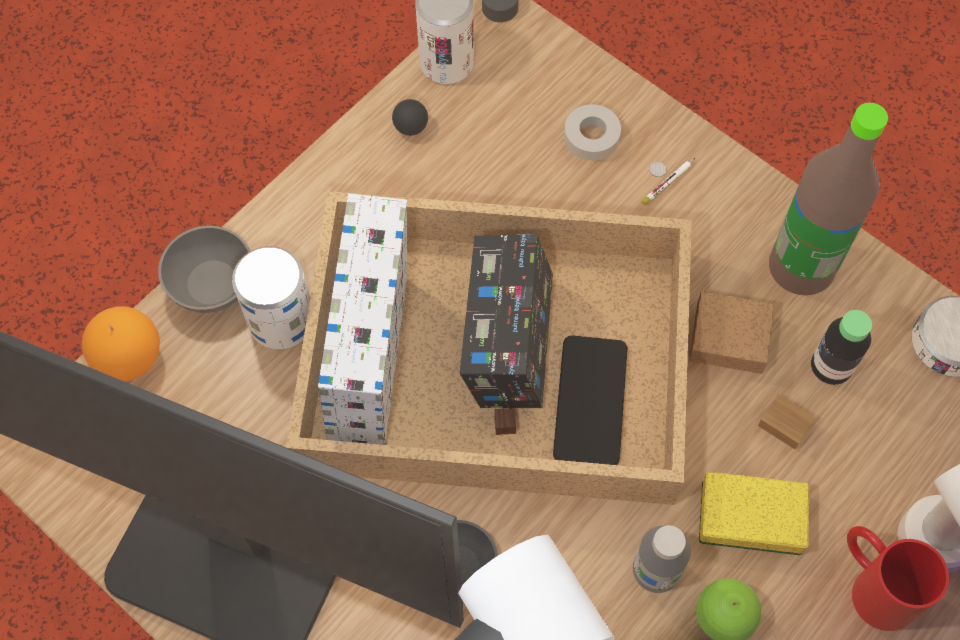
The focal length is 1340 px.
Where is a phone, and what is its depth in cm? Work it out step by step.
Location: (590, 400)
Edge pixels: (558, 397), (623, 403)
Size in pixels = sqrt((623 - 558)**2 + (403 - 397)**2) = 65 px
Physical size ~ 7.1 cm
Depth = focal length * physical size / size in pixels = 1340 * 7.1 / 65 = 146.4 cm
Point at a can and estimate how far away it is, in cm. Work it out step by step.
Location: (445, 39)
Edge pixels: (418, 42), (473, 42)
Size in pixels = 473 - 418 = 55 px
Physical size ~ 6.4 cm
Depth = focal length * physical size / size in pixels = 1340 * 6.4 / 55 = 155.9 cm
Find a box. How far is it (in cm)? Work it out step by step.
Location: (365, 320)
Edge pixels: (348, 441), (380, 197)
Size in pixels = sqrt((380 - 348)**2 + (441 - 197)**2) = 246 px
Physical size ~ 25.2 cm
Depth = focal length * physical size / size in pixels = 1340 * 25.2 / 246 = 137.3 cm
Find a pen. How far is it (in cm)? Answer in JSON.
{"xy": [667, 182], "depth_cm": 155.5}
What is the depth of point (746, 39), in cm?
246.2
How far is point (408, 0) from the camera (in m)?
2.503
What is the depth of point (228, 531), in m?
1.303
